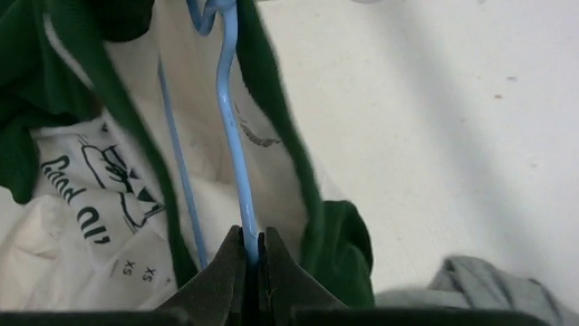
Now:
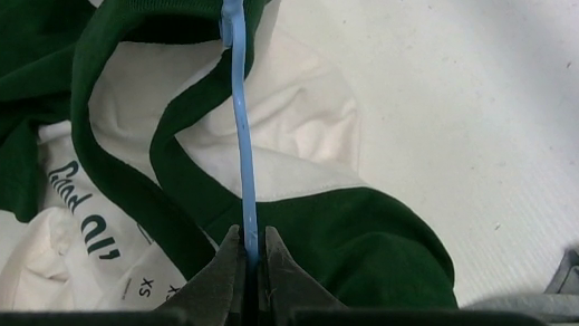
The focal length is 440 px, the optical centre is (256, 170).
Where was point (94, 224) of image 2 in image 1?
[89, 215]
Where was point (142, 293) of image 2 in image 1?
[125, 272]
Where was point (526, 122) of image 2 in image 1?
[428, 160]
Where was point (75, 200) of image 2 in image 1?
[71, 192]
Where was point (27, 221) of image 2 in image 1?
[23, 204]
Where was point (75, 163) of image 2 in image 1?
[66, 157]
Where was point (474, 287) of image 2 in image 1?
[378, 282]
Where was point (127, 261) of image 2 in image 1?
[115, 246]
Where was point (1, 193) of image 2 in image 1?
out of view
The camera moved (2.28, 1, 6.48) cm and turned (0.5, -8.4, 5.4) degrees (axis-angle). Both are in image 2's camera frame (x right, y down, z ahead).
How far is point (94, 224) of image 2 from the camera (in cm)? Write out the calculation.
Same point in image 1: (89, 215)
Lens distortion: small
Corrected for the turn = (89, 215) rotated by (-0.5, 8.4, -5.4) degrees = (164, 229)
Parallax in x = 164 - 94 = 70 px
Pixels from centre = 164 - 256 = -92 px
Depth = (focal length × move right - pixels from centre × move ahead) / parallax = (440 × 2.28 - (-92) × 6.48) / 70 = (1003.2 - (-596.16)) / 70 = 1599.36 / 70 = 22.8 cm
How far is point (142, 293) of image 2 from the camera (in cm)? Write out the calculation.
Same point in image 1: (125, 272)
Lens distortion: small
Corrected for the turn = (125, 272) rotated by (-0.5, 8.4, -5.4) degrees = (202, 281)
Parallax in x = 202 - 142 = 60 px
Pixels from centre = 202 - 256 = -54 px
Depth = (focal length × move right - pixels from centre × move ahead) / parallax = (440 × 2.28 - (-54) × 6.48) / 60 = (1003.2 - (-349.92)) / 60 = 1353.12 / 60 = 22.6 cm
